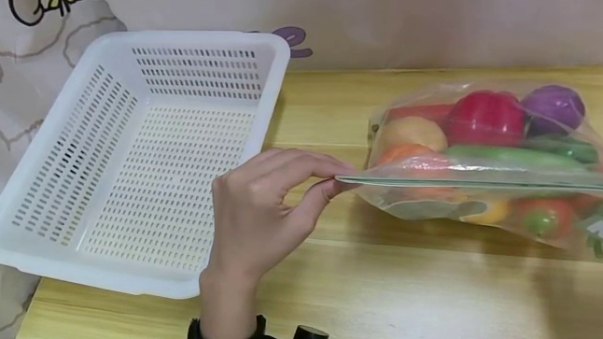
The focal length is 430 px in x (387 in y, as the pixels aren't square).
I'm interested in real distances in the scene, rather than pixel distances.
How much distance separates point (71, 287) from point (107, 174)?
0.551 ft

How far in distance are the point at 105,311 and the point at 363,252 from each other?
0.997 feet

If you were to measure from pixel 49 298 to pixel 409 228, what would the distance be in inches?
16.94

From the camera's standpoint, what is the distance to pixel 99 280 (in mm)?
373

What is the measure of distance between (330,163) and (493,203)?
207 mm

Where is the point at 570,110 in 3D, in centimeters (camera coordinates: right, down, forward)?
(25.9, -6.0, 44.4)

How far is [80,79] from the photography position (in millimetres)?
528

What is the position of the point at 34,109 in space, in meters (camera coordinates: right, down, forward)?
(-0.327, -0.082, 0.513)

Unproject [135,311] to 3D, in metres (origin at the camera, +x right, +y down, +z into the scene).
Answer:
(-0.190, 0.179, 0.457)

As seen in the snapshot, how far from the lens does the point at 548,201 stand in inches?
14.49

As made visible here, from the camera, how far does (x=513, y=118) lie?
17.81 inches

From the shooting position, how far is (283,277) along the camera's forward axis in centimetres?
45.7

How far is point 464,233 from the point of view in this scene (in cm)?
46.3

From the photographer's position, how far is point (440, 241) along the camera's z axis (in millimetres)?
462

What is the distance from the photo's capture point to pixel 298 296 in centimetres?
44.2

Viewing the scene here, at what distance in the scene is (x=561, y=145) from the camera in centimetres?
39.8

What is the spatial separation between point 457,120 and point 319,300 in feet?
0.82

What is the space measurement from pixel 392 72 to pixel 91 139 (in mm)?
411
